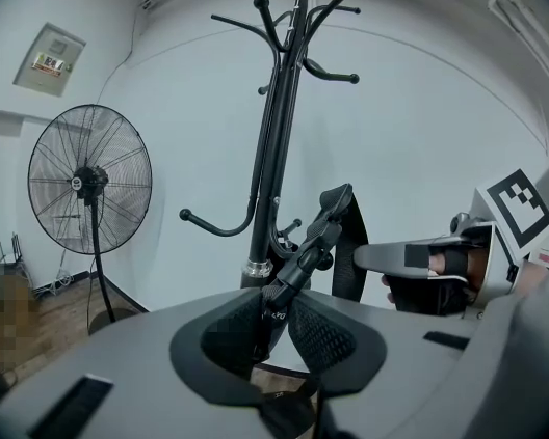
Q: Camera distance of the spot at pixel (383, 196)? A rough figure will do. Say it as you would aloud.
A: Sixty-two centimetres
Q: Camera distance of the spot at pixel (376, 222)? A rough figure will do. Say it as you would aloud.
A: Sixty-three centimetres
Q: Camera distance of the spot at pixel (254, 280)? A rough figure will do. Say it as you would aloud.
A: Twenty-seven centimetres
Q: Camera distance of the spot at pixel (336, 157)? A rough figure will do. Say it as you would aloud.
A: Sixty-three centimetres
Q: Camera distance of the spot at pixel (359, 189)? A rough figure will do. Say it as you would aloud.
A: Sixty-three centimetres
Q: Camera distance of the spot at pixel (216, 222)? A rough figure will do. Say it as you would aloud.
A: Seventy-five centimetres
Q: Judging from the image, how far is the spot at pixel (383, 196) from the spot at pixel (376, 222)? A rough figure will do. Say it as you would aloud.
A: Twelve centimetres
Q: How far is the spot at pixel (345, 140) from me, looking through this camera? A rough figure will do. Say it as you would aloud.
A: Sixty-two centimetres
